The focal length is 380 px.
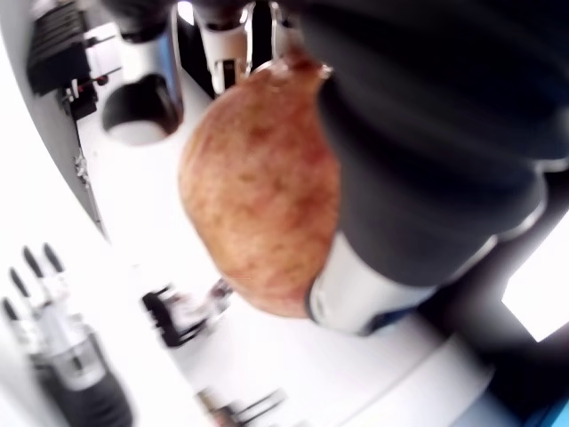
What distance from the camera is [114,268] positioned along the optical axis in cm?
90.5

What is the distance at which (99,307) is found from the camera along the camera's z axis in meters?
0.566

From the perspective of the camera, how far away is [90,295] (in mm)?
545

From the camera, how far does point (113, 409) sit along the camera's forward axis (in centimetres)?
15.4

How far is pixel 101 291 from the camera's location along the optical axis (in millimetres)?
641

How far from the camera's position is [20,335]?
19.9 centimetres
